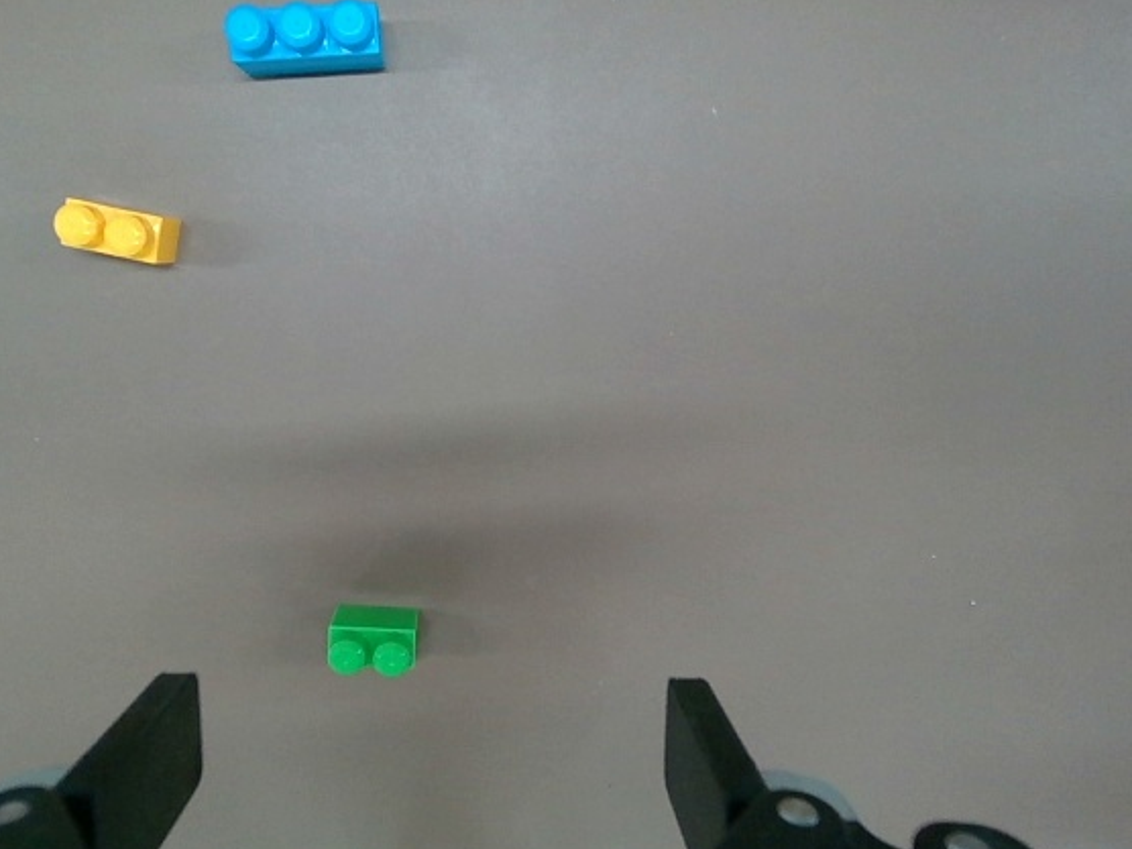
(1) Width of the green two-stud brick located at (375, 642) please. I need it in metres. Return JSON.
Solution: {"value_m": 0.062}
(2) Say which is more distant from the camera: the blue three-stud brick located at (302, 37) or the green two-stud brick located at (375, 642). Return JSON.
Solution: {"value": "green two-stud brick"}
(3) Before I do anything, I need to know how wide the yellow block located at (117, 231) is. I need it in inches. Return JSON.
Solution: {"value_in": 1.3}
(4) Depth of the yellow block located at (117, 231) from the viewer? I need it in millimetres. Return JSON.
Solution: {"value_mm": 505}
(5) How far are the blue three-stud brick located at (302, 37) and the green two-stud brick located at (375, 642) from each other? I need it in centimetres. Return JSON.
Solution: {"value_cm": 40.5}
